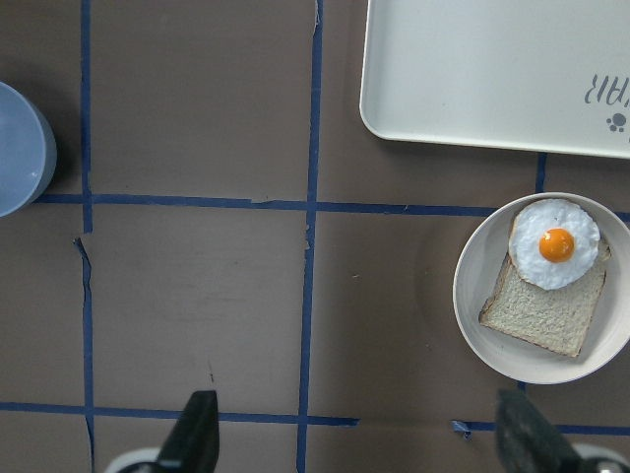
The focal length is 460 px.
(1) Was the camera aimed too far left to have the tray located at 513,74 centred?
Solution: yes
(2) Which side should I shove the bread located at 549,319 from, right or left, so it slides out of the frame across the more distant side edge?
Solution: right
